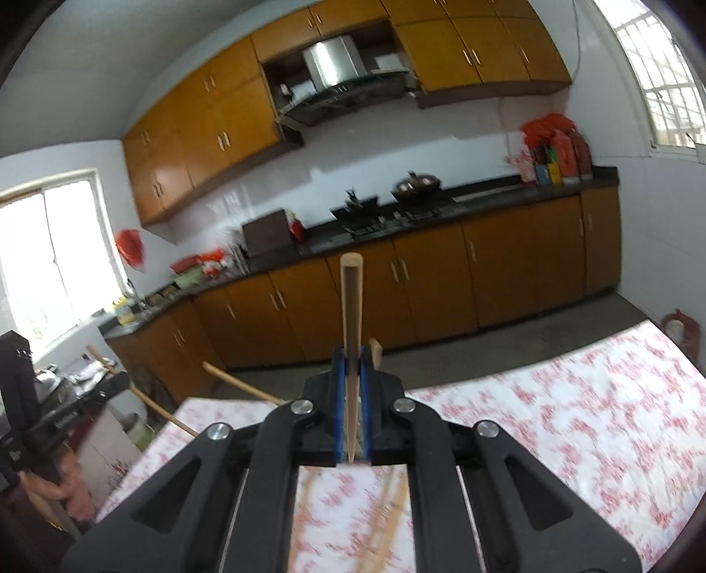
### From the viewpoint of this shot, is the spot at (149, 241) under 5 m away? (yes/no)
yes

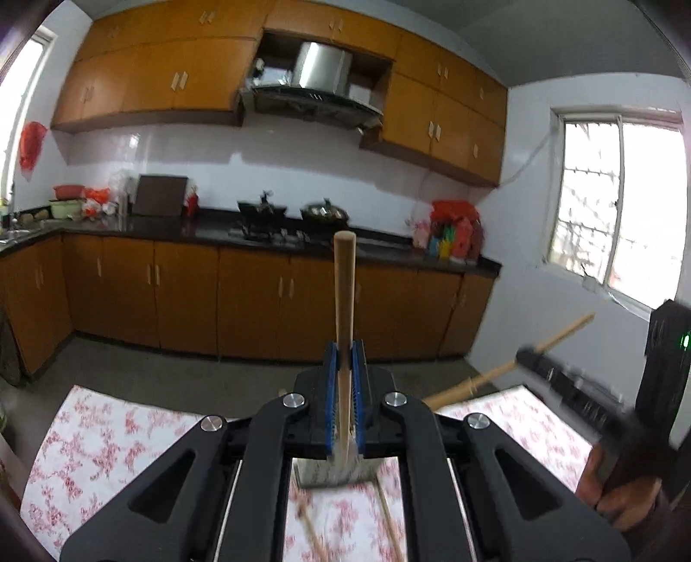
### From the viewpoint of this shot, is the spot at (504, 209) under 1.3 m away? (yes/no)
no

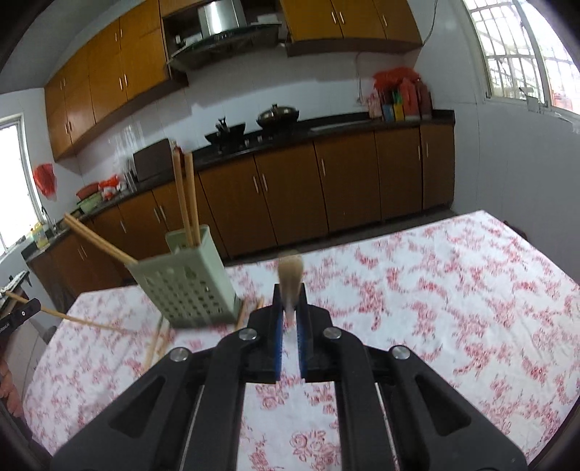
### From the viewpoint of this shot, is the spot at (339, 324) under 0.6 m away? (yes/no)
yes

